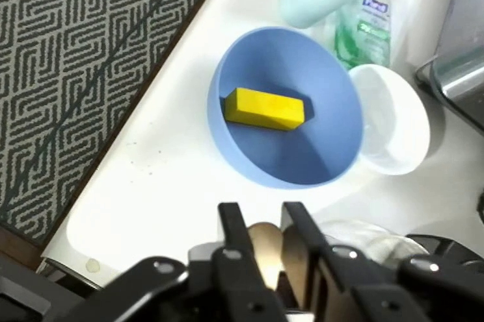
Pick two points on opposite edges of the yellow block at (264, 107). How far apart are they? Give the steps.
Physical size ≈ 3.5 cm
Endpoints: (261, 126), (267, 94)
Size in the image = √((267 − 261)² + (126 − 94)²) = 33 px
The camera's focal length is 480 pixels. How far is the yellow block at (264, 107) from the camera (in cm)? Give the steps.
Distance from the camera = focal length × physical size ÷ size in the image = 480 × 3.5 ÷ 33 = 50.9 cm
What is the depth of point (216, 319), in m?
0.110
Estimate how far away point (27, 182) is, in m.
1.336
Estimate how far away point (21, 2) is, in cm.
147.4
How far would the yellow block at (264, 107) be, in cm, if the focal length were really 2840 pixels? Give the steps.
Distance from the camera = focal length × physical size ÷ size in the image = 2840 × 3.5 ÷ 33 = 301.2 cm
